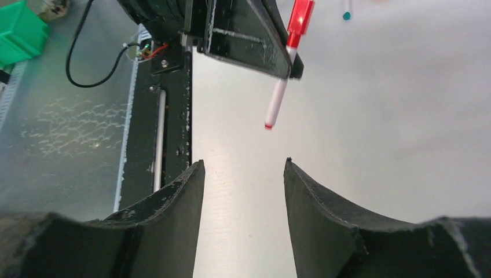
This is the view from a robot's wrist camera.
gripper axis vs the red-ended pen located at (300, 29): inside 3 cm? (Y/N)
N
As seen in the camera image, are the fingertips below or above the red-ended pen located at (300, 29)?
below
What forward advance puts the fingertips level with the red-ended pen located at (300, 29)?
94 mm
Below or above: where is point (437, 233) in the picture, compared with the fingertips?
below
